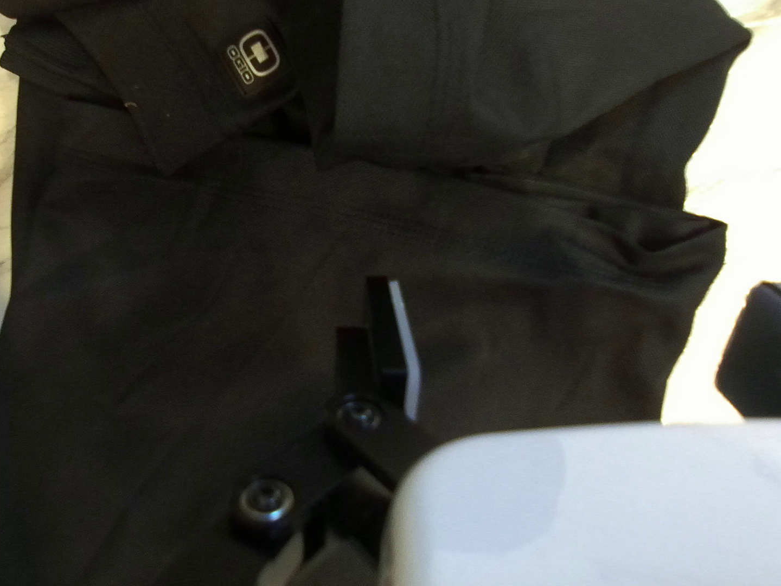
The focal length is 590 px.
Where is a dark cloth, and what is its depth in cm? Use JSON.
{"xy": [477, 147], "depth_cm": 18.0}
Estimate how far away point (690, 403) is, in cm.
22.6
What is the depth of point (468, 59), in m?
0.157
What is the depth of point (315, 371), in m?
0.224
